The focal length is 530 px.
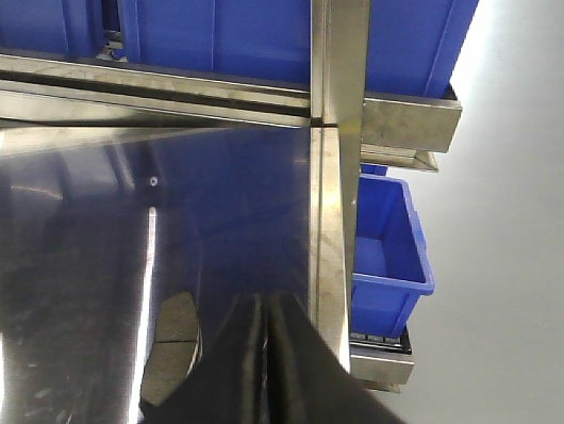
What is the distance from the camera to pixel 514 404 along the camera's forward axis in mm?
1250

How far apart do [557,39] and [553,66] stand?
37.4 cm

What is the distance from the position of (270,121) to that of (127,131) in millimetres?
182

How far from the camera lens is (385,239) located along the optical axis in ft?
4.513

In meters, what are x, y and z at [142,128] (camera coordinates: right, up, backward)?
(-0.178, 0.106, -0.660)

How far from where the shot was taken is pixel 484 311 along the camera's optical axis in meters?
1.467

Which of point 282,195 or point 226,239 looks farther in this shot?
point 282,195

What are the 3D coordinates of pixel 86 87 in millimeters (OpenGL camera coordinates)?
(-257, 164, -684)

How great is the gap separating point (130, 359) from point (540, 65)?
284.6 centimetres

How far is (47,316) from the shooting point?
16.43 inches

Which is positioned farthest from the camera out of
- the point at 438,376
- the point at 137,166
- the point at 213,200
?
the point at 438,376

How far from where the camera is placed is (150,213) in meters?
0.522

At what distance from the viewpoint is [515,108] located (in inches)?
93.57

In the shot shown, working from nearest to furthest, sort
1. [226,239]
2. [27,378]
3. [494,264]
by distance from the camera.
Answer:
[27,378]
[226,239]
[494,264]

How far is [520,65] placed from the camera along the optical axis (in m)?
2.715

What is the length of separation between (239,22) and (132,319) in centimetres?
42.4

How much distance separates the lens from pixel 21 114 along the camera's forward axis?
2.199 ft

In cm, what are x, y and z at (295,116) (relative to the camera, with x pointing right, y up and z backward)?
(1.7, 12.2, -67.2)

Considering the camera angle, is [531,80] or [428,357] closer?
[428,357]

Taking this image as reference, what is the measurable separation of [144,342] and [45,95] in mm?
409

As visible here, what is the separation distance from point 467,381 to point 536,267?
491mm

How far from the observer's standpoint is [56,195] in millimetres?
550

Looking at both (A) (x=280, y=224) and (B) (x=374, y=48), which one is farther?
(B) (x=374, y=48)
